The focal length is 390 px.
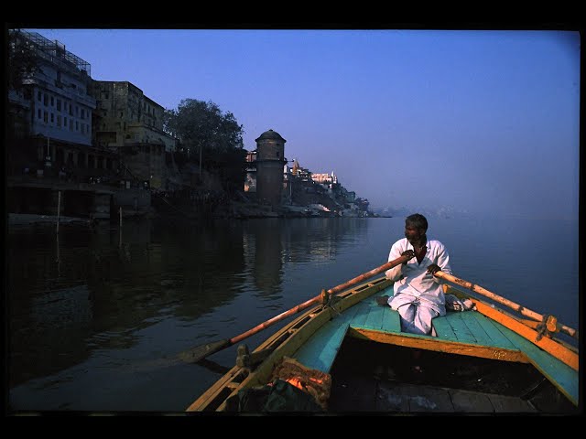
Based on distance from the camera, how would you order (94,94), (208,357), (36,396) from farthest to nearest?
(94,94) → (208,357) → (36,396)

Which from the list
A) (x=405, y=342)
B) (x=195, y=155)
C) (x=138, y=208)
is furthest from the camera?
(x=195, y=155)

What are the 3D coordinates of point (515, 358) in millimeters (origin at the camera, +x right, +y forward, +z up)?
(2344, 4125, -1474)

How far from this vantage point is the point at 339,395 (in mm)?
4066

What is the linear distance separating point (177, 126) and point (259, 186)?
17635mm

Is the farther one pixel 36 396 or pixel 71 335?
pixel 71 335

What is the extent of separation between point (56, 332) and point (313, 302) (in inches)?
212

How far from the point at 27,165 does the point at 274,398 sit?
120ft

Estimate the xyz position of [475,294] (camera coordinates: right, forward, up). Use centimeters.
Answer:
(603, 1289, -249)

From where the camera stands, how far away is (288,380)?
11.2ft

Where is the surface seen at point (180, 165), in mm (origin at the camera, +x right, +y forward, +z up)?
(-16754, 58375, 8138)

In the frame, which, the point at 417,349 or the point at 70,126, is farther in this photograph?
the point at 70,126

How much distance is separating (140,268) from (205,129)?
5456cm

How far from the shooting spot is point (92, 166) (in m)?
41.1

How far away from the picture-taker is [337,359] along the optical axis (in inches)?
178

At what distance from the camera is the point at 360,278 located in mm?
5391

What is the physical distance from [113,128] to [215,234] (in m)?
27.9

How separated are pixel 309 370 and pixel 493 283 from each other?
1487cm

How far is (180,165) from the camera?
5828 centimetres

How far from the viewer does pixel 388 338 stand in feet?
14.5

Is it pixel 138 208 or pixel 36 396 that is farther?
pixel 138 208

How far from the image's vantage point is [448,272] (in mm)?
5121

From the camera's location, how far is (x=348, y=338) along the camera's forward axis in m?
4.82
